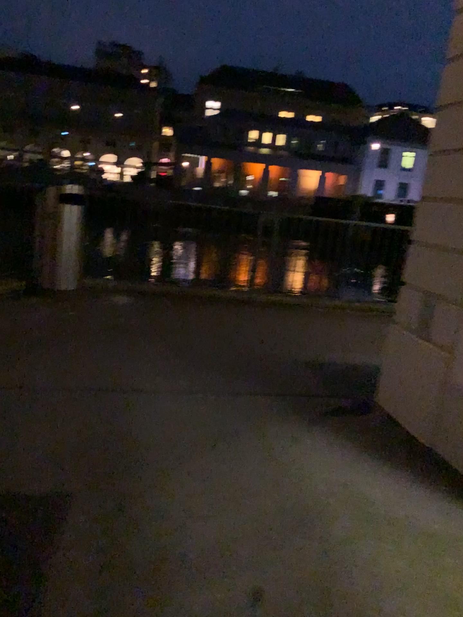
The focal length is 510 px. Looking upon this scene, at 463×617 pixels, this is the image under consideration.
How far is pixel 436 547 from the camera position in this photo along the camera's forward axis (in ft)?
6.74

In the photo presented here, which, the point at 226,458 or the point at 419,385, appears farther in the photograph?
the point at 419,385

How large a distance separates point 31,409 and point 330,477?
170 cm

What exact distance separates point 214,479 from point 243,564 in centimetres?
54

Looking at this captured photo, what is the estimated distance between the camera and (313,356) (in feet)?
14.4

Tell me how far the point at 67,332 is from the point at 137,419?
5.56 feet

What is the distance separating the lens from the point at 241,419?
10.0ft

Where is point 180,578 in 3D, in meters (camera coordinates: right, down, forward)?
(-0.17, 0.96, 1.77)

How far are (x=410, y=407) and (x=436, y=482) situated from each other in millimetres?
631

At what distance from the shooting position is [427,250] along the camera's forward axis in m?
3.04

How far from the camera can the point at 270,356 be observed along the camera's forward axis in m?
4.27

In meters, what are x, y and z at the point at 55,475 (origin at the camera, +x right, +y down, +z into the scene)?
(-0.80, 0.79, 2.34)

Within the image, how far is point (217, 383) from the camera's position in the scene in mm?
3566

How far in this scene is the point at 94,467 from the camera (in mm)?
2412

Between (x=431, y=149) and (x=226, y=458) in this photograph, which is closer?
(x=226, y=458)

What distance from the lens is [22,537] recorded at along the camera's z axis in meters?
1.93

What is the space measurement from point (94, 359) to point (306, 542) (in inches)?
87.8

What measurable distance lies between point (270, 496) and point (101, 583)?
2.76 feet

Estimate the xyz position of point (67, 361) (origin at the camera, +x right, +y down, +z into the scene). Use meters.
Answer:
(-1.17, 0.43, 3.66)

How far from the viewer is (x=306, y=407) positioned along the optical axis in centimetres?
334
